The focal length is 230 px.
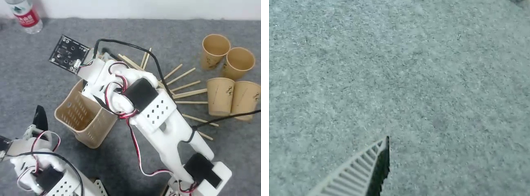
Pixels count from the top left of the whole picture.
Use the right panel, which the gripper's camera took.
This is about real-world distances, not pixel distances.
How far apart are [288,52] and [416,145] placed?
11.8 cm

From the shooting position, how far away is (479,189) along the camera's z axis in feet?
0.561

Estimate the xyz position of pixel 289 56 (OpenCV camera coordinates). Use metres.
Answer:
(-0.082, -0.031, 0.174)

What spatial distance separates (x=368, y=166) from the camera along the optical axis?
10.1 centimetres

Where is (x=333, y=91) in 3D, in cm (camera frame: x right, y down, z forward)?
(-5.0, -0.5, 17.5)

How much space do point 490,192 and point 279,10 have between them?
21.4 centimetres

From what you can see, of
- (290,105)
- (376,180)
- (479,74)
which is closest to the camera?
(376,180)

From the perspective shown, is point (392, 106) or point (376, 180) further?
point (392, 106)

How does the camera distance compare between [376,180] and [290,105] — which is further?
[290,105]

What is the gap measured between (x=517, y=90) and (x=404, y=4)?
140 millimetres

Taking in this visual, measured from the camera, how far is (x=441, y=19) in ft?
0.780

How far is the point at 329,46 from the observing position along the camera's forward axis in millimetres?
188

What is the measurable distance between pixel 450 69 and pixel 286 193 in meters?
0.161

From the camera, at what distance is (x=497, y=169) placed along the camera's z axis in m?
0.182

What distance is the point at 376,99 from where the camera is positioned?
0.182 metres

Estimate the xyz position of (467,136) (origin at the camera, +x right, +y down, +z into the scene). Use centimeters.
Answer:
(5.4, 3.1, 18.4)

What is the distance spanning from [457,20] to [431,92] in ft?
0.316

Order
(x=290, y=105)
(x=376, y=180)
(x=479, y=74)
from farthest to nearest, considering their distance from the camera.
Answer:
(x=479, y=74) → (x=290, y=105) → (x=376, y=180)

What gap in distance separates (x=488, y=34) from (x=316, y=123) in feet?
0.648

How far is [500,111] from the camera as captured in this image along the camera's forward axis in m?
0.207

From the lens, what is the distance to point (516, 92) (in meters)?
0.226

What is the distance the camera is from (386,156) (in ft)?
0.374

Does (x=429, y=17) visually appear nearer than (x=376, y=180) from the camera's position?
No
